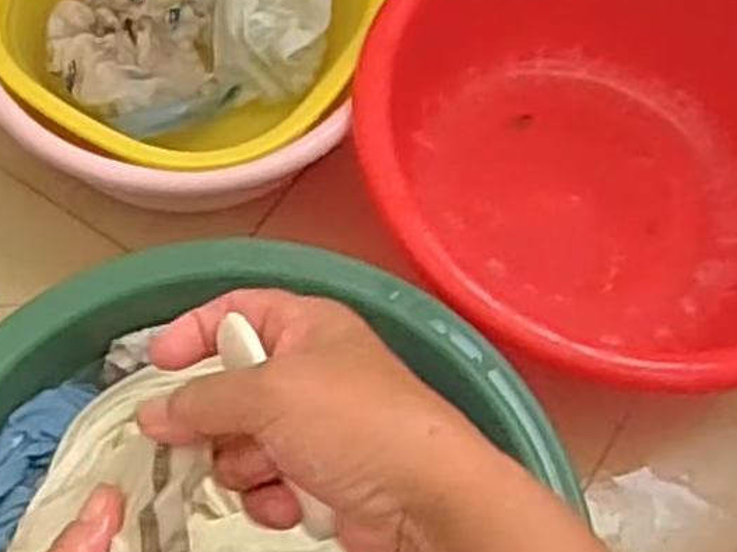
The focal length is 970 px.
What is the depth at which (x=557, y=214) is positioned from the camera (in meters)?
0.786

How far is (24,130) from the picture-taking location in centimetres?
63.7

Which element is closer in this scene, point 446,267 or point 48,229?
point 446,267

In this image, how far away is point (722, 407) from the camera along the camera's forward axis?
0.726m

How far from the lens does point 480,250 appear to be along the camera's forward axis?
0.764m

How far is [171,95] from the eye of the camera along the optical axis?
66.0 cm

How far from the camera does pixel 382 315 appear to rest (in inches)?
22.70

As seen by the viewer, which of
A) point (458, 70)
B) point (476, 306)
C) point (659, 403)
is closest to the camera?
point (476, 306)

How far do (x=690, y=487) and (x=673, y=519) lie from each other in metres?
0.030

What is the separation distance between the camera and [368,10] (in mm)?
712

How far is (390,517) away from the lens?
0.294 metres

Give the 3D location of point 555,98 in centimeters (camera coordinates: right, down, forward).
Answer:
(15.2, -14.5, 83.0)

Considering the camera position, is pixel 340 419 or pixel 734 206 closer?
pixel 340 419

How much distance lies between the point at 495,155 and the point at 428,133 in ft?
0.188

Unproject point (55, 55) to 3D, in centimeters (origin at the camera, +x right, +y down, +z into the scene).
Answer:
(-21.8, -15.4, 66.0)

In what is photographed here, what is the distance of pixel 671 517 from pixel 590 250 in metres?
0.209

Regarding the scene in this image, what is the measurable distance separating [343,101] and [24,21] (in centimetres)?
23.9

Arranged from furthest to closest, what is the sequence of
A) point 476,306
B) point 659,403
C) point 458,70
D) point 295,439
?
point 458,70 > point 659,403 > point 476,306 > point 295,439

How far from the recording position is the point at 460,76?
0.813 meters

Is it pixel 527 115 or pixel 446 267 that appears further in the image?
pixel 527 115

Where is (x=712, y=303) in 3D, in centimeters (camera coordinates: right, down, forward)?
(25.2, 2.2, 75.3)

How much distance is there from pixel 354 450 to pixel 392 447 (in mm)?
11

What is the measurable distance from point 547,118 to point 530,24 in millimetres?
78
